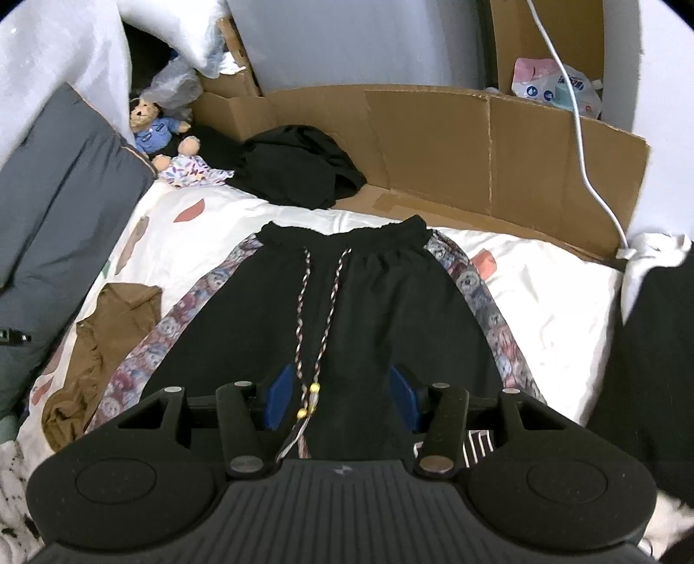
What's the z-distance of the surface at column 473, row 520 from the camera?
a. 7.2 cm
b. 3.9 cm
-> b. 3.9 cm
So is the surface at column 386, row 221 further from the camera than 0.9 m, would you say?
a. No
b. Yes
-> a. No
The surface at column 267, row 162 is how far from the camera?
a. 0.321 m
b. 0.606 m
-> b. 0.606 m
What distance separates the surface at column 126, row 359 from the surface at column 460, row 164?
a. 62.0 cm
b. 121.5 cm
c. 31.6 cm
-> a. 62.0 cm
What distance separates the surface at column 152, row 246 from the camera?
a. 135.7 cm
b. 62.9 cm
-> b. 62.9 cm
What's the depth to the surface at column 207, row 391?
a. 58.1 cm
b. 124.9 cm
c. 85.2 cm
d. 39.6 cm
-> d. 39.6 cm
